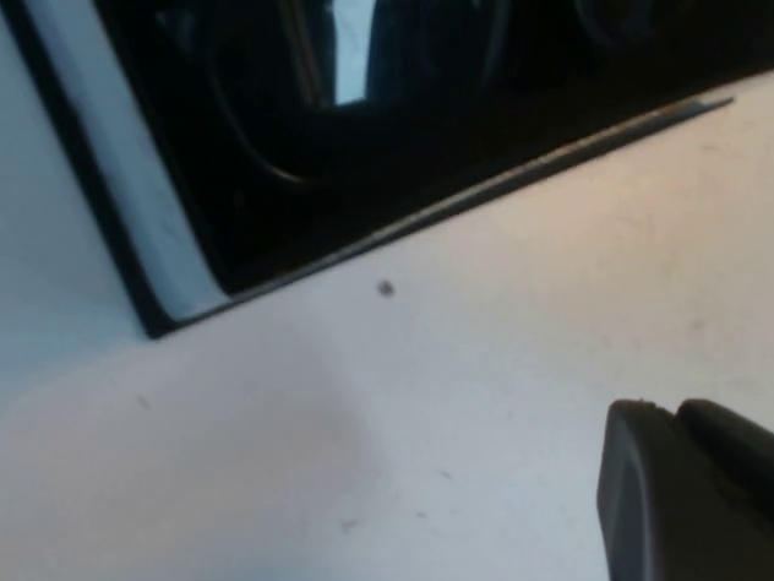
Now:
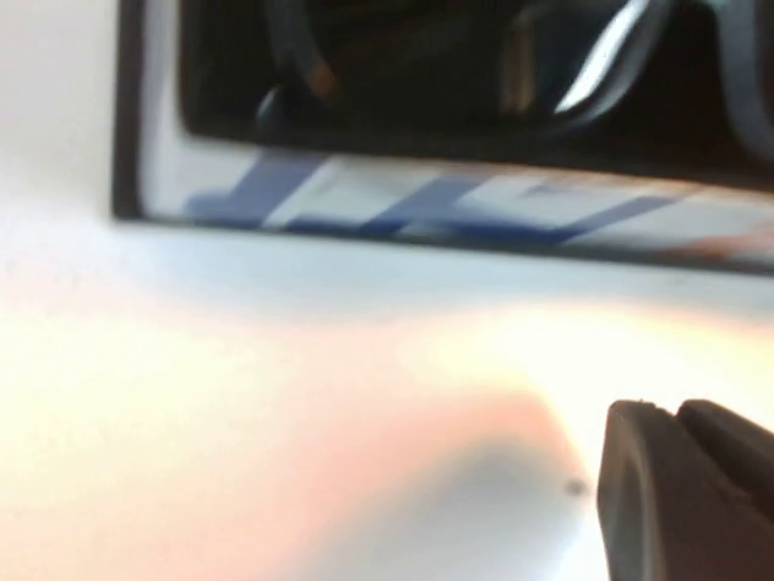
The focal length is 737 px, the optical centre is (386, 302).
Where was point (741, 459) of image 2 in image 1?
on the gripper
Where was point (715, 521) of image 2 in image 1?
on the gripper
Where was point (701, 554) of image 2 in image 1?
on the gripper
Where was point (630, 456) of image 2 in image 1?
on the gripper
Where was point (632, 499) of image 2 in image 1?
on the gripper
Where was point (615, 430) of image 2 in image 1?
on the gripper
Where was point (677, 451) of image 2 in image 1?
on the gripper
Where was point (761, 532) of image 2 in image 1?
on the gripper
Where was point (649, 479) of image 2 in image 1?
on the gripper
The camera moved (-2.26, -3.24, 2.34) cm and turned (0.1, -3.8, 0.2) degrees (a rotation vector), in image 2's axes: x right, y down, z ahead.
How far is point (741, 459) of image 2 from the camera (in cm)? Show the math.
In image 1: it moves with the camera, so can't triangulate
Estimated depth ≈ 9.0 cm
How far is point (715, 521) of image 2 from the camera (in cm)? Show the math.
In image 1: it moves with the camera, so can't triangulate
Estimated depth ≈ 7.5 cm
